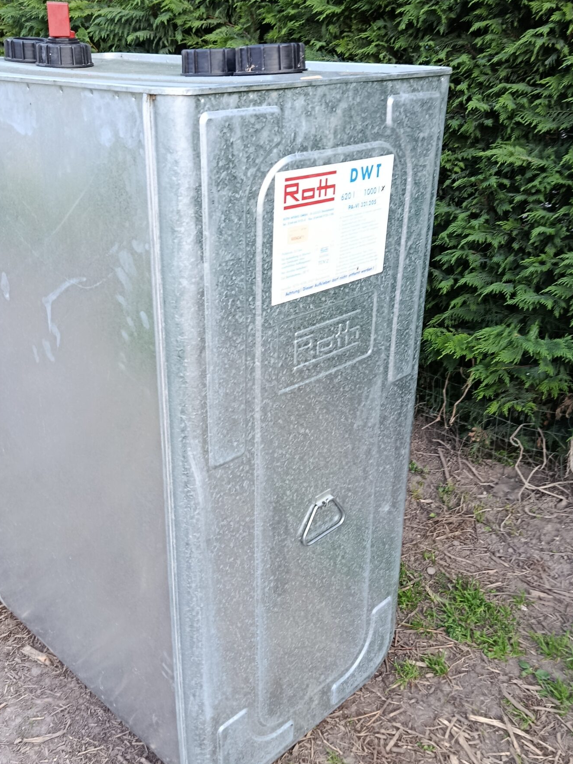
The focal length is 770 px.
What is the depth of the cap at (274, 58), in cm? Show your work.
Endpoints: (235, 60), (304, 57)
True span ≈ 12.2 cm
Apparent span = √((304 - 235)² + (60 - 57)²) = 69 px
Distance = focal length · true span / apparent span = 770 · 12.2 / 69 = 136.1 cm
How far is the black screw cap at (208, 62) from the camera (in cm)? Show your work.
Endpoints: (181, 62), (235, 61)
True span ≈ 10.2 cm
Apparent span = √((235 - 181)² + (62 - 61)²) = 54 px
Distance = focal length · true span / apparent span = 770 · 10.2 / 54 = 145.4 cm
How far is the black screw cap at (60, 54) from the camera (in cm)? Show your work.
Endpoints: (35, 53), (91, 53)
True span ≈ 12.5 cm
Apparent span = 91 - 35 = 56 px
Distance = focal length · true span / apparent span = 770 · 12.5 / 56 = 171.9 cm
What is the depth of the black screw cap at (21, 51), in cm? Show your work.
Endpoints: (4, 39), (45, 41)
True span ≈ 10.0 cm
Apparent span = √((45 - 4)² + (41 - 39)²) = 41 px
Distance = focal length · true span / apparent span = 770 · 10.0 / 41 = 187.8 cm
